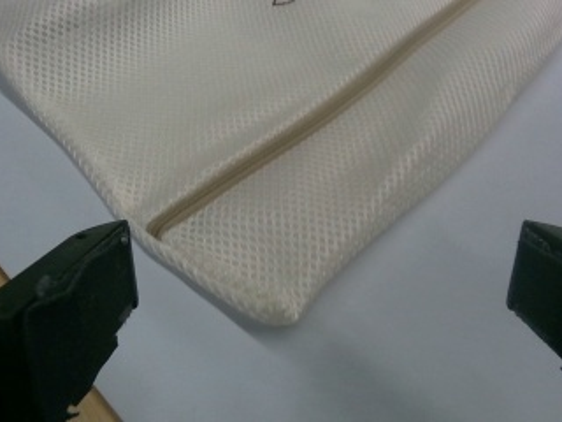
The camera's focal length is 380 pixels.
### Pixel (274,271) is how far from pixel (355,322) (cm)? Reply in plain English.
A straight line from pixel (355,322) to pixel (274,271) would be 3.8cm long.

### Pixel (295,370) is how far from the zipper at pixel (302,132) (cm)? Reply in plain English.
A straight line from the zipper at pixel (302,132) to pixel (295,370) would be 11.4cm long.

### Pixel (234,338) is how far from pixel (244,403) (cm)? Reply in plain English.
A straight line from pixel (244,403) to pixel (234,338) would be 2.4cm long.

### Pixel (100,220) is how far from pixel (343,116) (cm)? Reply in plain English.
A straight line from pixel (343,116) to pixel (100,220) would be 13.3cm long.

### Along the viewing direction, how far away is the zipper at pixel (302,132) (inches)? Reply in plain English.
The zipper at pixel (302,132) lies at roughly 7.7in from the camera.

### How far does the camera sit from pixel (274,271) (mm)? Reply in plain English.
Pixel (274,271) has a depth from the camera of 157mm.

